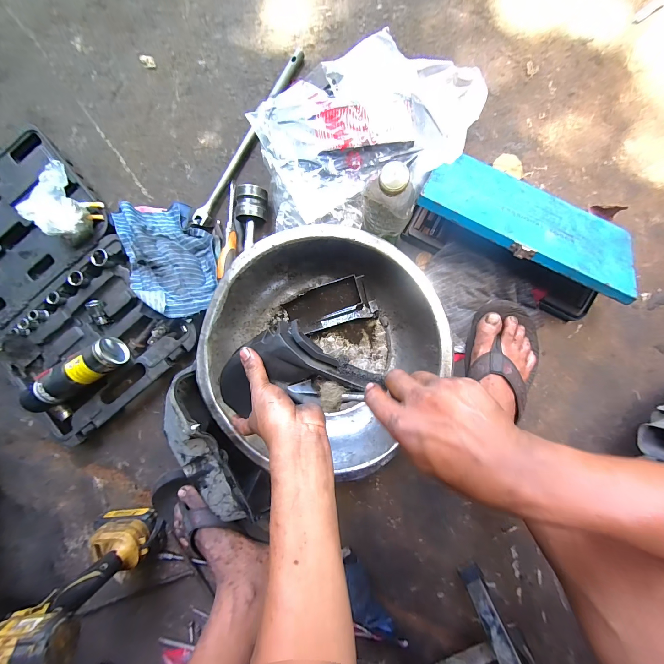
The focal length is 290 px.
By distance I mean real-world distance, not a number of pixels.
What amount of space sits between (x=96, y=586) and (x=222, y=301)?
476 millimetres

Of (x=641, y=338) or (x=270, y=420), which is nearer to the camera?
(x=270, y=420)

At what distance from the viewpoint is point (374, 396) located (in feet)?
0.830

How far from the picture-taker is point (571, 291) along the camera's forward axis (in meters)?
0.454

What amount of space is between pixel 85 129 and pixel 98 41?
0.168 m

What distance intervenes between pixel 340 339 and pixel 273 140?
1.083ft

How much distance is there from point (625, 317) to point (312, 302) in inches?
20.67

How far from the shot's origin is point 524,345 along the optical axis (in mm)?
461

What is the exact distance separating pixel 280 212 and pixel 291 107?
0.495 ft

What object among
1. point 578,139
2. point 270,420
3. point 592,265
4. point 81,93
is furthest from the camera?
point 81,93

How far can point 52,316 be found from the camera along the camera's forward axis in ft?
1.701

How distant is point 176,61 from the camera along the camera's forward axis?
53.7 centimetres

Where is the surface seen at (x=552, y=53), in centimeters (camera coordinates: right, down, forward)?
(37.3, -47.1, 49.2)

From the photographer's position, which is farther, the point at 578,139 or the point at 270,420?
the point at 578,139

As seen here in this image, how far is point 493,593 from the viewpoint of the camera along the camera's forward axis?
517 millimetres

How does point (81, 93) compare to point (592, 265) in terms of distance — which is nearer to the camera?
point (592, 265)

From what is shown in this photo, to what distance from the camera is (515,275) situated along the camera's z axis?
45.8 cm

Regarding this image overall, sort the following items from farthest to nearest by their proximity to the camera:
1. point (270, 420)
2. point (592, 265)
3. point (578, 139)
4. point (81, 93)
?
1. point (81, 93)
2. point (578, 139)
3. point (592, 265)
4. point (270, 420)

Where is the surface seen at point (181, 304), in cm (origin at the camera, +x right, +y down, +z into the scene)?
(-24.8, -4.5, 47.9)

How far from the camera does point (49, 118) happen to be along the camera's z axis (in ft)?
1.814

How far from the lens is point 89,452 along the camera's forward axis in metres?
0.567

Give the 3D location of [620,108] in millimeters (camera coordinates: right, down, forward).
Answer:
(482, -372, 485)

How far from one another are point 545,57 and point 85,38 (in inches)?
32.89
